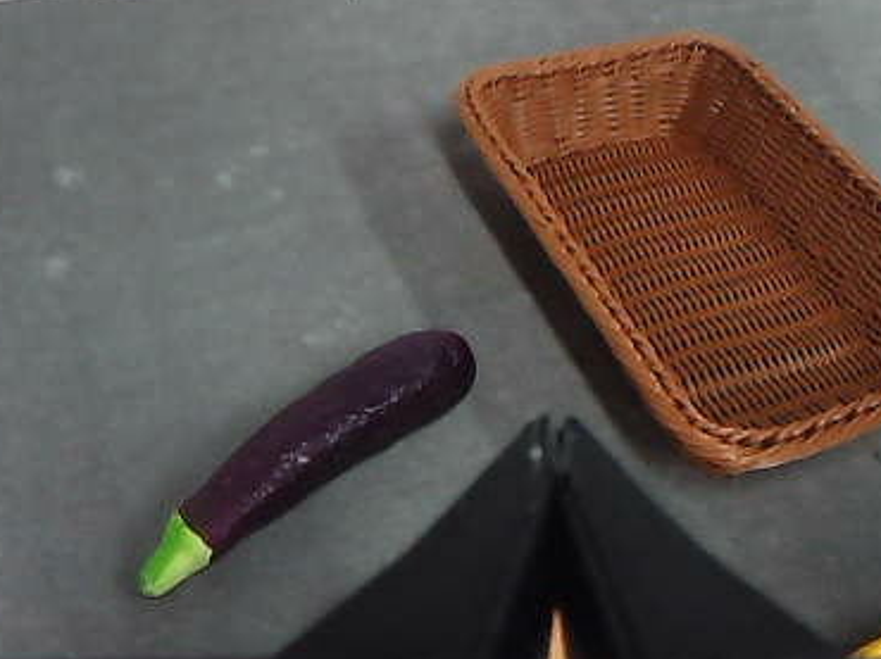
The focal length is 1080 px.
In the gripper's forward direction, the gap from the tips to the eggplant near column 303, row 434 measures 282 mm.
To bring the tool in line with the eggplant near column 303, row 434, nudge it left.
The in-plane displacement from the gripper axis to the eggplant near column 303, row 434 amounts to 105 mm left and 166 mm down.
